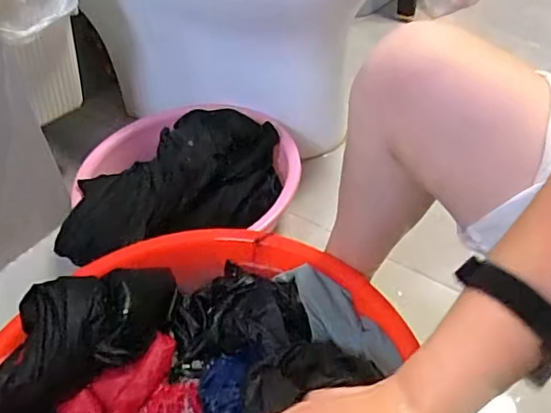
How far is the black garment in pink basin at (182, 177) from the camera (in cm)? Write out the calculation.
Opposite edges: (55, 237), (281, 184)
Actual span ≈ 39.3 cm
Span in the image = sqrt((281 - 55)^2 + (237 - 184)^2) = 232 px
Focal length ≈ 520 px
Depth = focal length * actual span / span in the image = 520 * 39.3 / 232 = 88.1 cm
